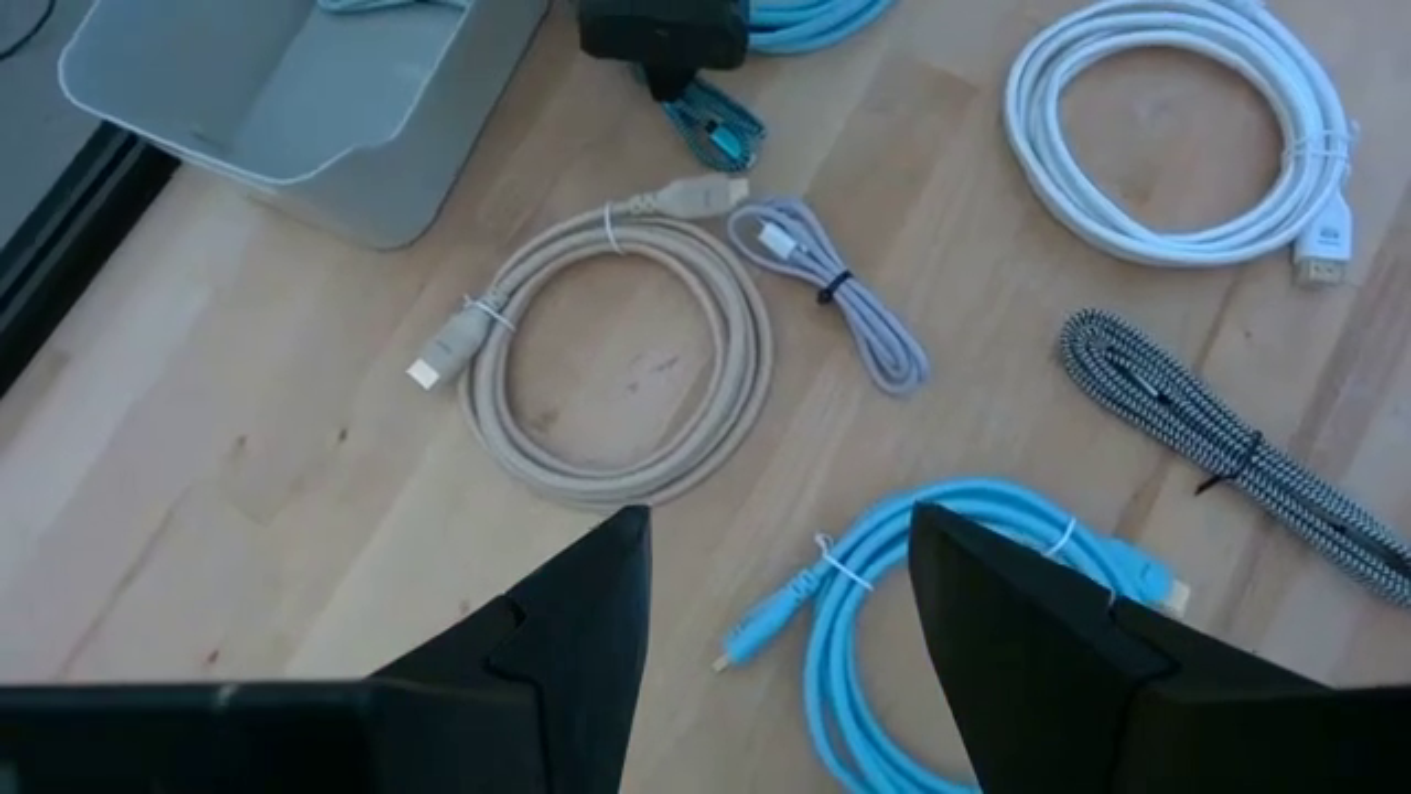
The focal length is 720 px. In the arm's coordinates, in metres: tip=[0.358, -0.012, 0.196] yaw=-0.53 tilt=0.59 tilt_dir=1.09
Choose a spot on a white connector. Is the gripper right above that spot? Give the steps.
White connector: at (1326, 241)
Going straight down, the gripper lands at: (752, 563)
Offset right in the image ≈ 0.250 m
Offset up in the image ≈ 0.136 m
Image right, in the arm's axes = (cos(yaw), sin(yaw)) = (cos(-0.53), sin(-0.53)) = (0.863, -0.506)
Image up, in the arm's axes = (-sin(yaw), cos(yaw)) = (0.506, 0.863)
Move = offset right × image right + offset up × image up = 0.250 × (0.863, -0.506) + 0.136 × (0.506, 0.863) = (0.285, -0.009) m
Target = tip + move = (0.358, -0.012) + (0.285, -0.009) = (0.643, -0.021) m
Distance to move = √(0.285² + (-0.009)²) = 0.285 m
Lined up (within 0.02 m)? 0.285 ≥ 0.02, so no
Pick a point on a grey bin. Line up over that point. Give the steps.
Grey bin: at (325, 106)
Going straight down, the gripper lands at: (752, 563)
Offset right in the image ≈ -0.224 m
Offset up in the image ≈ 0.235 m
Image right, in the arm's axes = (cos(yaw), sin(yaw)) = (cos(-0.53), sin(-0.53)) = (0.863, -0.506)
Image up, in the arm's axes = (-sin(yaw), cos(yaw)) = (0.506, 0.863)
Move = offset right × image right + offset up × image up = -0.224 × (0.863, -0.506) + 0.235 × (0.506, 0.863) = (-0.074, 0.316) m
Target = tip + move = (0.358, -0.012) + (-0.074, 0.316) = (0.284, 0.304) m
Distance to move = √((-0.074)² + 0.316²) = 0.325 m
Lined up to begin with (within 0.02 m)? 0.325 ≥ 0.02, so no
